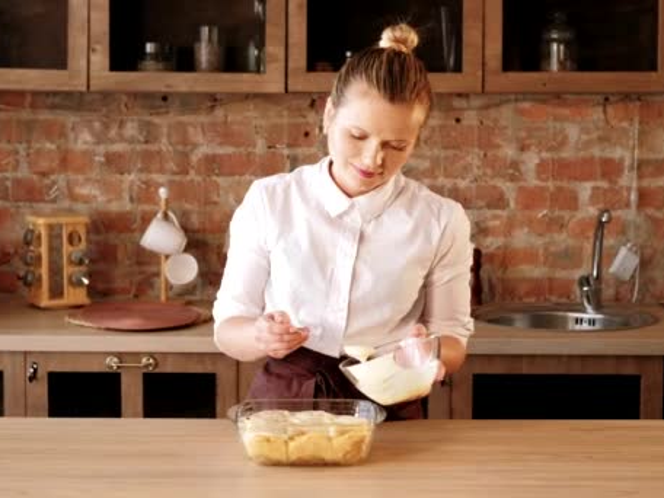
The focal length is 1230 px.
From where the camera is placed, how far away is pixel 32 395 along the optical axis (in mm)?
3177

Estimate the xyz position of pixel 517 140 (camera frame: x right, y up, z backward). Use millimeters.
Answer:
(558, 326, -3686)

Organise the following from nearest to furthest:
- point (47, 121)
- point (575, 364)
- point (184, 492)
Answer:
point (184, 492)
point (575, 364)
point (47, 121)

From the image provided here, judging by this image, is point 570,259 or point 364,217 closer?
point 364,217

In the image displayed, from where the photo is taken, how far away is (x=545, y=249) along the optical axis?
3720 mm

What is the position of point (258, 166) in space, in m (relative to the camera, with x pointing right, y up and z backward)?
(-0.22, 0.25, -3.72)

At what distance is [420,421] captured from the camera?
2.07 metres

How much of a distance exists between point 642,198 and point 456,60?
2.49 feet

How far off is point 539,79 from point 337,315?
4.51ft

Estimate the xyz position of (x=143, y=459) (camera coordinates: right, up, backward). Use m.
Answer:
(-0.28, -0.31, -1.83)

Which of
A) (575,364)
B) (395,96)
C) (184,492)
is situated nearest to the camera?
(184,492)

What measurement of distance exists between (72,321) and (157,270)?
514mm

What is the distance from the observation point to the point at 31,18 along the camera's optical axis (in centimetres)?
348

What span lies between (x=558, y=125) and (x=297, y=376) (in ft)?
5.67

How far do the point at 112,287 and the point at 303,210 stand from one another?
1.64 m

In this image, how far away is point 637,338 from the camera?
3136mm

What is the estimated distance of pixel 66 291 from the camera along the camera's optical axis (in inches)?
140

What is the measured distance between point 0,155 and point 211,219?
0.67m

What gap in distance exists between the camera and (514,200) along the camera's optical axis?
12.1 feet

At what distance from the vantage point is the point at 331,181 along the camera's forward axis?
7.39ft

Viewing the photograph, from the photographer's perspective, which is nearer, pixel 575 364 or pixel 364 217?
pixel 364 217

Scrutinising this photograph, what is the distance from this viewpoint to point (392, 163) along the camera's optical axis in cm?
210

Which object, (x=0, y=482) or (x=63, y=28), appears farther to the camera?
(x=63, y=28)
